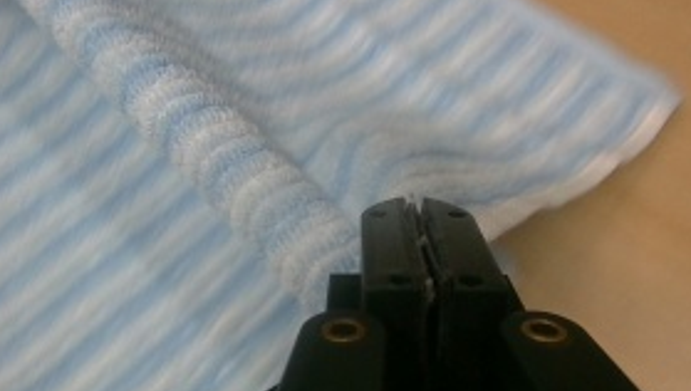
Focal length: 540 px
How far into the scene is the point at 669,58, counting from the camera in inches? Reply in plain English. The point at 669,58 sits 8.5 inches from the camera.
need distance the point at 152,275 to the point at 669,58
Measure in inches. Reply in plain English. A straight line from the point at 152,275 to the point at 669,58 would be 8.5 inches long.
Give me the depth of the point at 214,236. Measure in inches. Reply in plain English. Measured from the camera, the point at 214,236 is 7.4 inches away.
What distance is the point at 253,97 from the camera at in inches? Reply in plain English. From the viewpoint of this photo, the point at 253,97 is 8.5 inches away.
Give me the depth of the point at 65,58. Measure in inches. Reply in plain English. The picture puts the point at 65,58 at a depth of 9.1 inches.
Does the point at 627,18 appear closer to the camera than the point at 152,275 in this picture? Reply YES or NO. NO
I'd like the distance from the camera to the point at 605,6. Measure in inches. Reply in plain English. The scene depth at the point at 605,6 is 9.1 inches.
